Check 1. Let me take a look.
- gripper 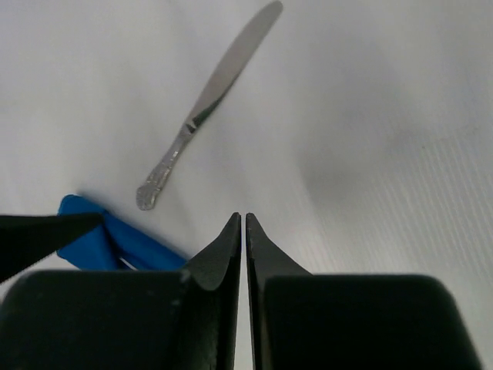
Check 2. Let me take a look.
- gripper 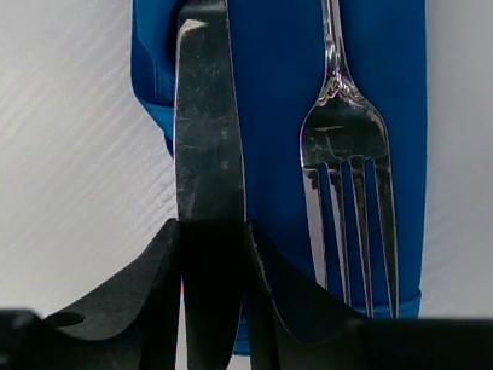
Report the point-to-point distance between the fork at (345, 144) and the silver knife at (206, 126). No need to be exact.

~4 centimetres.

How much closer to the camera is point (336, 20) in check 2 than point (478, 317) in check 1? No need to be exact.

3 centimetres.

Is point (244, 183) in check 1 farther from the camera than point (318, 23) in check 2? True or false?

True.

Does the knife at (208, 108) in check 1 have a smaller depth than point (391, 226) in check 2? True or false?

False.

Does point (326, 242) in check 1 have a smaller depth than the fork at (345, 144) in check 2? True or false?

False.

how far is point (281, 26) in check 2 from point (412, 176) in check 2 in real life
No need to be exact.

~6 centimetres.

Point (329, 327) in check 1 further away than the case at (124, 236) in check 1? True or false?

False.

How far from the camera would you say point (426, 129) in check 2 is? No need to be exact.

~15 centimetres.

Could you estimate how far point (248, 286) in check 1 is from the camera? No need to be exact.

~4 centimetres.

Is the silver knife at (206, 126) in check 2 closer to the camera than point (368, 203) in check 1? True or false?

True.

